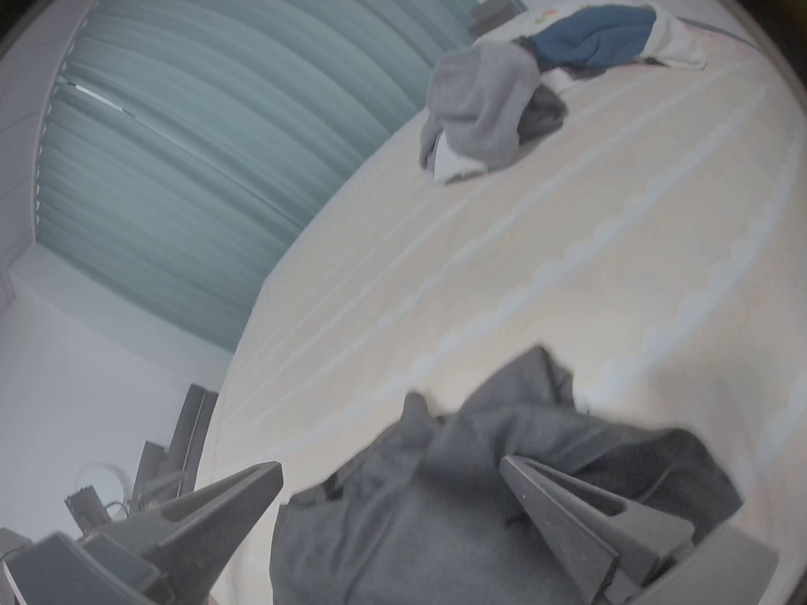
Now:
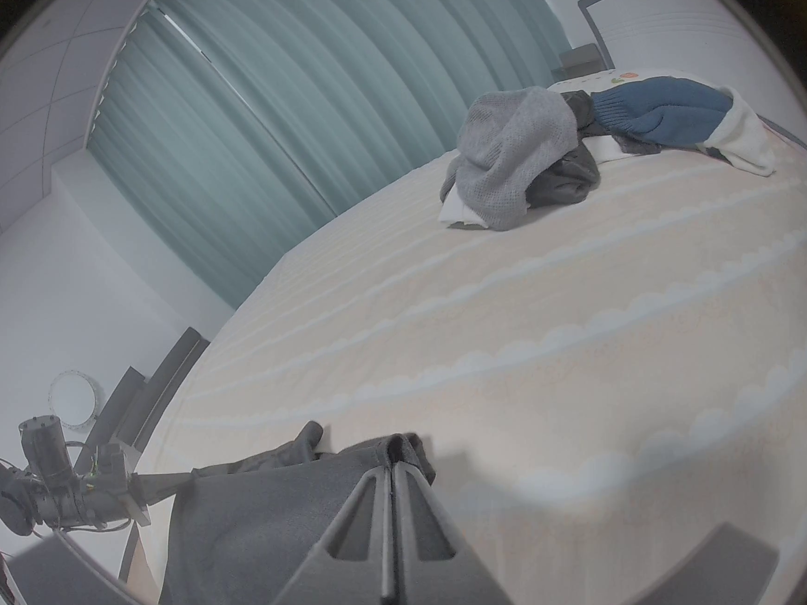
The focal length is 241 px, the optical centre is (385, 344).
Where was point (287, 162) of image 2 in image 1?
[241, 191]
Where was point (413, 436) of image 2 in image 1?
[530, 353]
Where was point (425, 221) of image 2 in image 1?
[415, 190]
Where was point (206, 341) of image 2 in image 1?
[213, 392]
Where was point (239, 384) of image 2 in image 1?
[279, 406]
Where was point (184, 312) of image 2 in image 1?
[182, 371]
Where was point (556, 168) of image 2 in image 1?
[532, 103]
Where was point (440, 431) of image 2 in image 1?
[553, 338]
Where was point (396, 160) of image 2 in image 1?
[347, 157]
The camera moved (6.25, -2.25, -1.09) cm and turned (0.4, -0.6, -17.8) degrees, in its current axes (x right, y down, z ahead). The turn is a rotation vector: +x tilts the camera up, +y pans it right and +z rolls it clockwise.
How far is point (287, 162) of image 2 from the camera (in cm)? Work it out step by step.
In image 1: (241, 191)
Lens distortion: too large to triangulate
Depth ≈ 119.3 cm
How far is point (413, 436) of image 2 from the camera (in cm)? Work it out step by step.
In image 1: (530, 353)
Lens distortion: too large to triangulate
Depth ≈ 13.5 cm
